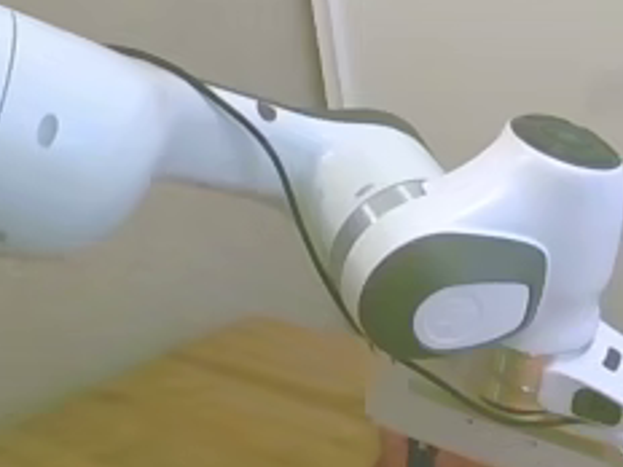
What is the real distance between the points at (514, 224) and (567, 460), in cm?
19.8
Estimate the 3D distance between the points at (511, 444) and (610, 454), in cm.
6.7
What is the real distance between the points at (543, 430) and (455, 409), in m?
0.06
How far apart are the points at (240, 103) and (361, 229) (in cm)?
10.3
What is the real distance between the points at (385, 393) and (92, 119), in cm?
34.8
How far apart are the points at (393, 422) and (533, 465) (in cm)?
10.2
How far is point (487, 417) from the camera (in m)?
0.71
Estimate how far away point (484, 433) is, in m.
0.72
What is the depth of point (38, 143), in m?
0.44
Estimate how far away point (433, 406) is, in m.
0.73
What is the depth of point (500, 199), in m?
0.59
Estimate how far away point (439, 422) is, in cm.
73.1
